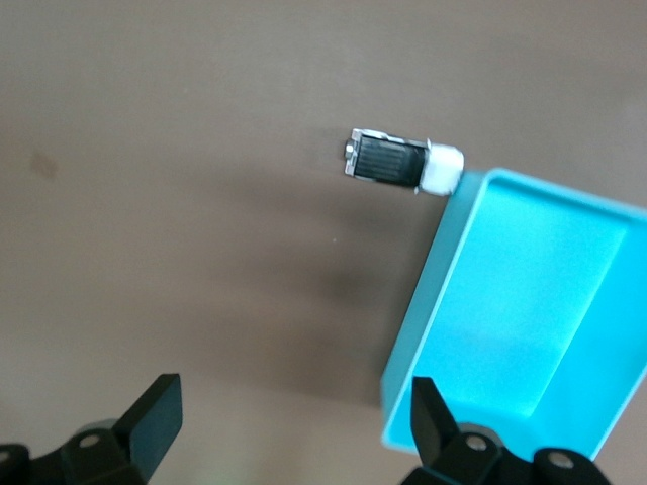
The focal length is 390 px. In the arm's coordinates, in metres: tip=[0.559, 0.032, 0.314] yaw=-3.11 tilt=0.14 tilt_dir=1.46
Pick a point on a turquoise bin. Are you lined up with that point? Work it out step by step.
Turquoise bin: pixel (524, 323)
Going straight down, the gripper lands at: (319, 226)
Gap right in the image ≈ 0.261 m
Gap up in the image ≈ -0.129 m
Image right, in the arm's axes = (cos(yaw), sin(yaw)) = (cos(-3.11), sin(-3.11)) = (-1.000, -0.032)
Image up, in the arm's axes = (-sin(yaw), cos(yaw)) = (0.032, -1.000)
Move = gap right × image right + gap up × image up = 0.261 × (-1.000, -0.032) + (-0.129) × (0.032, -1.000) = (-0.265, 0.121) m
Goal = tip + move = (0.559, 0.032) + (-0.265, 0.121) = (0.294, 0.153) m
Distance to move = √((-0.265)² + 0.121²) = 0.291 m
Lined up (within 0.02 m)? 0.291 ≥ 0.02, so no
